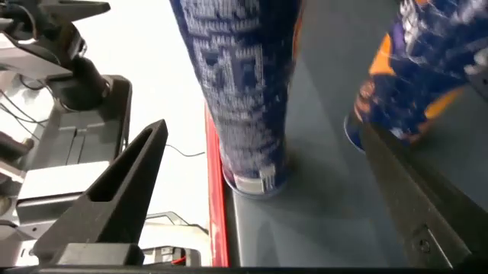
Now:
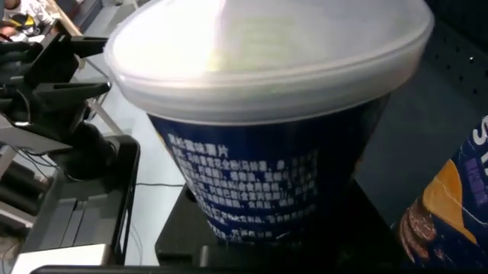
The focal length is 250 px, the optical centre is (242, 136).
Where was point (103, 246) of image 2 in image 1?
[107, 162]
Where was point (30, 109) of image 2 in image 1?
[35, 25]
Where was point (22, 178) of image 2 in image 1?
[0, 139]
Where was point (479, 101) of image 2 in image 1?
hidden
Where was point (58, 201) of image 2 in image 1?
[58, 129]
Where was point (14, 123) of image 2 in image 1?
[17, 42]
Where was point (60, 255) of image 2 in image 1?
[68, 170]
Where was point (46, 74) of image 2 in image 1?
out of view
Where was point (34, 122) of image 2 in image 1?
[39, 39]
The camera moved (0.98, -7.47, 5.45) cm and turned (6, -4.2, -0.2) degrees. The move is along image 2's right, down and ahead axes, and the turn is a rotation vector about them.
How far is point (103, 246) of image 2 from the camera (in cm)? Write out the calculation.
In image 1: (107, 162)
Lens distortion: small
Without the rotation = (107, 162) rotated by (-6, 4.2, 0.2) degrees = (128, 187)
Parallax in y = 187 - 246 = -59 px
Pixels from centre = 187 - 136 = 51 px
Depth = (focal length * move down - pixels from centre * move ahead) / parallax = (250 * (-7.47) - 51 * 5.45) / (-59) = (-1867.5 - 277.95) / (-59) = -2145.45 / (-59) = 36.4 cm
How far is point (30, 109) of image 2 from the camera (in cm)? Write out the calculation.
In image 1: (35, 25)
Lens distortion: small
Without the rotation = (35, 25) rotated by (-6, 4.2, 0.2) degrees = (71, 59)
Parallax in y = 59 - 109 = -50 px
Pixels from centre = 59 - 136 = -77 px
Depth = (focal length * move down - pixels from centre * move ahead) / parallax = (250 * (-7.47) - (-77) * 5.45) / (-50) = (-1867.5 - (-419.65)) / (-50) = -1447.85 / (-50) = 29.0 cm
